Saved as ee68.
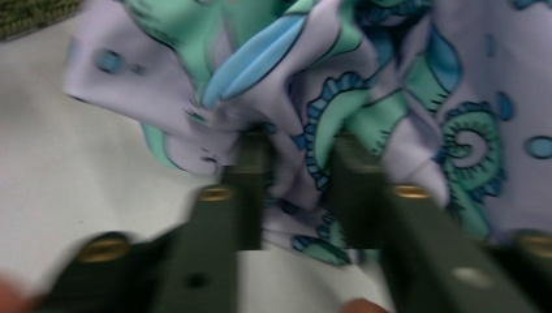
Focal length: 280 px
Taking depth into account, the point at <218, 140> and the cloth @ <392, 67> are 6.4 cm apart.
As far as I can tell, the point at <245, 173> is 7.7 cm from the camera.
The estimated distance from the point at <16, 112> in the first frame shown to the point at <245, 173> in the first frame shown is 16.4 cm.
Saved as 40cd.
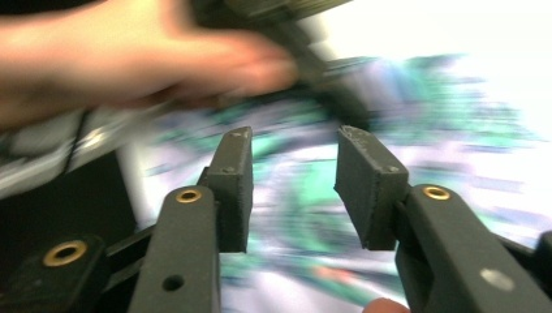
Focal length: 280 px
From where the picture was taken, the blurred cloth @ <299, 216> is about 17.0 cm away.
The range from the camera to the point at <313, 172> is 18.7 cm.
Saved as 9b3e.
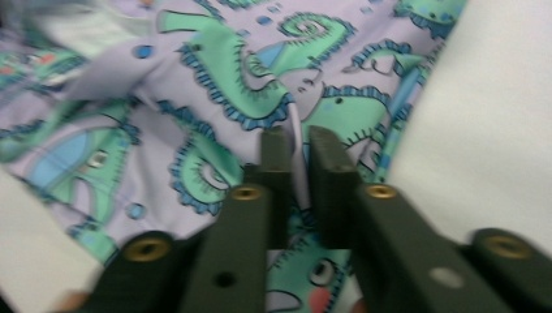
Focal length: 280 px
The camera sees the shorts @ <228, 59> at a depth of 13.2 cm.
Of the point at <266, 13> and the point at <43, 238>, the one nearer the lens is the point at <43, 238>.
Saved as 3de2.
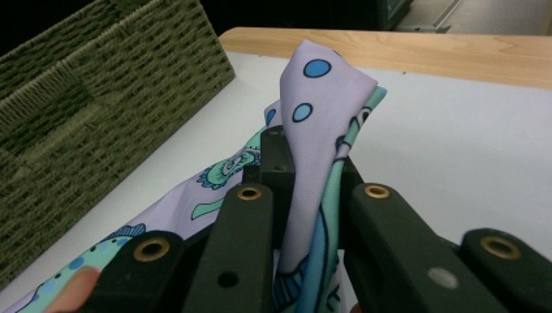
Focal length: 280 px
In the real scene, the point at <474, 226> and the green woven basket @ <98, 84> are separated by 31.6 cm, point to point.
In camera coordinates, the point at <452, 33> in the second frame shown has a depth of 26.2 cm.
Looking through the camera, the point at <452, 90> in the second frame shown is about 21.4 cm away.
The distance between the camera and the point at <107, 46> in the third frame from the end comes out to 14.4 cm.
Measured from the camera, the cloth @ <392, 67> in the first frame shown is 9.2 cm away.
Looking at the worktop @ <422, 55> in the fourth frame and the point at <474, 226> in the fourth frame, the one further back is the worktop @ <422, 55> in the fourth frame.
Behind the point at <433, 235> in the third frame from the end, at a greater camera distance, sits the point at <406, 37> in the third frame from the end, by 20.6 cm.
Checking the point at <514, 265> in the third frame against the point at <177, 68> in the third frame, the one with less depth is the point at <514, 265> in the third frame.
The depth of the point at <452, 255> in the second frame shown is 5.2 cm.
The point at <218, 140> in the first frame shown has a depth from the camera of 10.4 cm.
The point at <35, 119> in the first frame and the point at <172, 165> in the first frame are 9.2 cm apart.
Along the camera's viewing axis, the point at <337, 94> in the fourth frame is 9.4 cm out.
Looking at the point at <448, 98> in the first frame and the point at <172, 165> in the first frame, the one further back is the point at <172, 165> in the first frame.
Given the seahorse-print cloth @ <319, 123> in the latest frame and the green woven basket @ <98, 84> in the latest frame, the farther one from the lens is the green woven basket.
